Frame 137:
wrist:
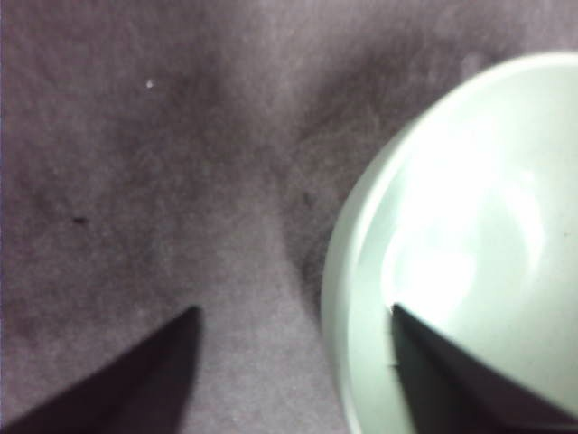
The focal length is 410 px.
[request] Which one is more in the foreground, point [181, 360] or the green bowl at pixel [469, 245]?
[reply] It looks like point [181, 360] is nearer.
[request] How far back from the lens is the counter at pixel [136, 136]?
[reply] About 132 mm.
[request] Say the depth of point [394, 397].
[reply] Approximately 136 mm.
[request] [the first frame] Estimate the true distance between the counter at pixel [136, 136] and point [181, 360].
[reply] Approximately 72 mm.
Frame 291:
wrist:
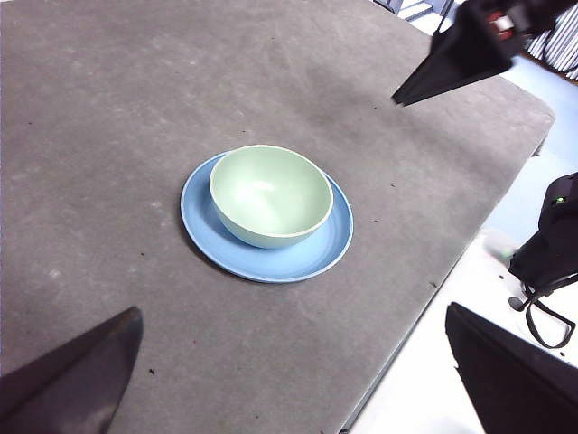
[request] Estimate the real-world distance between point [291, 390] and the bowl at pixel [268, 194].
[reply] Around 234 mm.
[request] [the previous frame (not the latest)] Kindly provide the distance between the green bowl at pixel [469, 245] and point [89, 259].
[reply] ~136 mm
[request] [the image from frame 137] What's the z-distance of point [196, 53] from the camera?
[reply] Looks like 135 mm.
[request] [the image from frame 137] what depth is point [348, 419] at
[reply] 98 mm.
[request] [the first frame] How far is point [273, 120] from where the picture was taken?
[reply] Somewhere near 143 mm.
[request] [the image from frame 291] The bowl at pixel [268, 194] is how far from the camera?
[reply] I'd estimate 510 mm.
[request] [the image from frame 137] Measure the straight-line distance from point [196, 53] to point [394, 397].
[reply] Roughly 130 mm in a straight line.
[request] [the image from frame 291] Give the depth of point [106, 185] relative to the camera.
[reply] That's 471 mm.
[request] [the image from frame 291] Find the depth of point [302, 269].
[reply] 449 mm.
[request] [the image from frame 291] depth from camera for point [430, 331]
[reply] About 446 mm from the camera.
